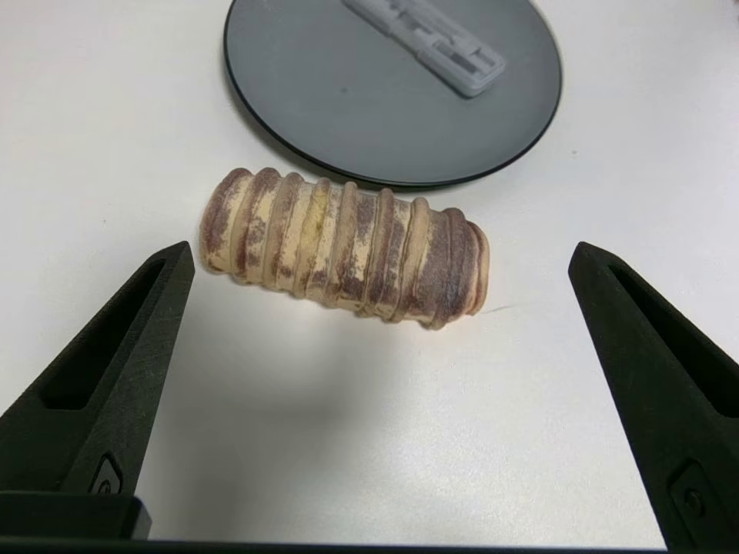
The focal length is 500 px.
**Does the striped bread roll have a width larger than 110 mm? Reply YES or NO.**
NO

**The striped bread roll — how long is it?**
149 mm

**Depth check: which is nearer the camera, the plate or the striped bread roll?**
the striped bread roll

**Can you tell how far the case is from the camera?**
340 mm

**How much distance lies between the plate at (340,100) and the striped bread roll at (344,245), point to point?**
128 mm

